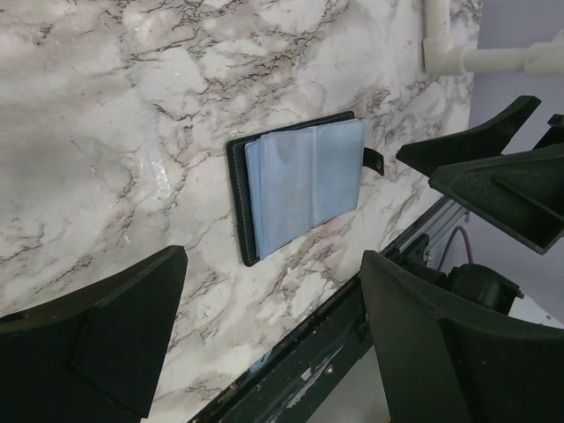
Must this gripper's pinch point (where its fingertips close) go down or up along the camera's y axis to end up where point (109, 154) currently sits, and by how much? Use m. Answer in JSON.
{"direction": "up", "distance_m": 0.053}

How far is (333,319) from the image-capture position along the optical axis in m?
0.42

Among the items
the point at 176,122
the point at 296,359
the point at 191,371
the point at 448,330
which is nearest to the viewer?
the point at 448,330

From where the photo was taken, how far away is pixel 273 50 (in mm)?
259

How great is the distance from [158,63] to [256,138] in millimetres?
86

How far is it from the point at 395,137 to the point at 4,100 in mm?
387

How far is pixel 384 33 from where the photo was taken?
0.36 meters

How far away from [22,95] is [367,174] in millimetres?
327

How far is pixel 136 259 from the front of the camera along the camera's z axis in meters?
0.22

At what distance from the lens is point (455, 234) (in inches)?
28.14

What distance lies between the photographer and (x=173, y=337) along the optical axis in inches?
9.98

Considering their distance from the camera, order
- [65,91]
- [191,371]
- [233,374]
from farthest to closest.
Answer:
[233,374]
[191,371]
[65,91]

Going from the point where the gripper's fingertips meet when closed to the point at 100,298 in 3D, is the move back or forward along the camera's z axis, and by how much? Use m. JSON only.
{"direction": "back", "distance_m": 0.061}

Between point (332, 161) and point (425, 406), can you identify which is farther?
point (332, 161)

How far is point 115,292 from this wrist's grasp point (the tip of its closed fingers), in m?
0.07

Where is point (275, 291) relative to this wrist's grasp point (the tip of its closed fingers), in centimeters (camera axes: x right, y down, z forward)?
(-0.2, 5.3, 18.0)

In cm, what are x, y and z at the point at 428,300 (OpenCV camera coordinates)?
(3.8, 2.2, 9.0)

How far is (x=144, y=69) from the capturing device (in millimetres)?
194

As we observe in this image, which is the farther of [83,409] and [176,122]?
[176,122]

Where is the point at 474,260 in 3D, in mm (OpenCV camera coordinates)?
(422, 99, 761)

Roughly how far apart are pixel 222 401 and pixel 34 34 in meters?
0.31

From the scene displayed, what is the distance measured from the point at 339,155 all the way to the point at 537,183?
0.16 meters

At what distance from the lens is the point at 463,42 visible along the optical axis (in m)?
0.52

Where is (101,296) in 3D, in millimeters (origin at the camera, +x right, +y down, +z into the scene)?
(-48, 21, 89)

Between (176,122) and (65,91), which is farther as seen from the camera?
(176,122)

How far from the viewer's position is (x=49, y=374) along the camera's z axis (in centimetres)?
6.5

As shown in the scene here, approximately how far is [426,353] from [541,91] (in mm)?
660
